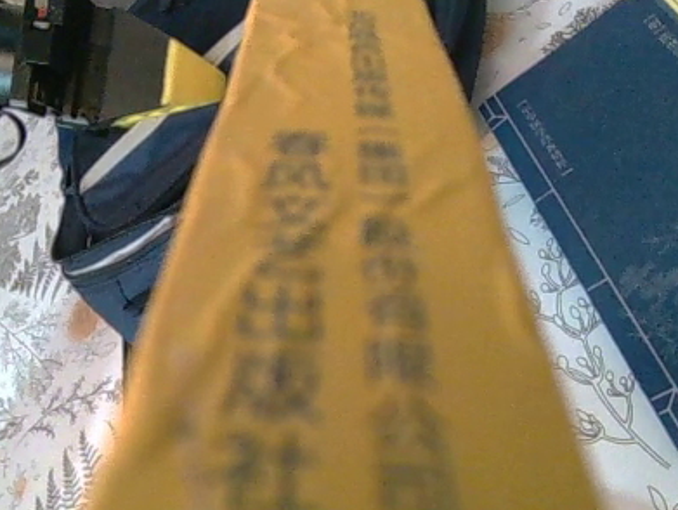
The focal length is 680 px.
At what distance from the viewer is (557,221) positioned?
0.295 m

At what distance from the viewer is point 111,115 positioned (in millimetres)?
350

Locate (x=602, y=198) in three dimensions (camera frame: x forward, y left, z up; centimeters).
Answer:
(28.6, -10.6, 2.3)

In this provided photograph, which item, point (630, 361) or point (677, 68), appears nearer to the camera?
point (630, 361)

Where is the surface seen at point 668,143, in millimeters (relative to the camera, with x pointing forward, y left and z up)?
(278, -128, 43)

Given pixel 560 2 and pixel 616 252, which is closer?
pixel 616 252

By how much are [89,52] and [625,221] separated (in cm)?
26.8

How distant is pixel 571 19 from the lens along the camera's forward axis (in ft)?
1.129

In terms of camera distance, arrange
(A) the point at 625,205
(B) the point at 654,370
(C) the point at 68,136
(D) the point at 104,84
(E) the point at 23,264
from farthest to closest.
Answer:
1. (E) the point at 23,264
2. (C) the point at 68,136
3. (D) the point at 104,84
4. (A) the point at 625,205
5. (B) the point at 654,370

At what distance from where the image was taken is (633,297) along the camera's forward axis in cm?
26.2

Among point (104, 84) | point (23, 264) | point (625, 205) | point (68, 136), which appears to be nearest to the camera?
point (625, 205)

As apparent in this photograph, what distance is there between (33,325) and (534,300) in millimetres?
412

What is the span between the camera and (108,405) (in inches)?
17.11

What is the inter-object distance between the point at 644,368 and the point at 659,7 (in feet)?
0.513

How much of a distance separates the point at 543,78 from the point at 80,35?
230 millimetres

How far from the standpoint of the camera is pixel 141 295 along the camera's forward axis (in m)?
0.345

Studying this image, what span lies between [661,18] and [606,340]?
140 millimetres

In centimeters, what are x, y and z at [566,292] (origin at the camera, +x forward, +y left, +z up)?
(28.8, -9.3, -1.6)

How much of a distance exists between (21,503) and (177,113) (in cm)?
29.3

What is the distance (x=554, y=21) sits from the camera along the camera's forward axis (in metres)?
0.350

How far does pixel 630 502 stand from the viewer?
0.794 ft

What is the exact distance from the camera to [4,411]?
20.03 inches

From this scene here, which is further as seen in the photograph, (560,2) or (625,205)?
(560,2)
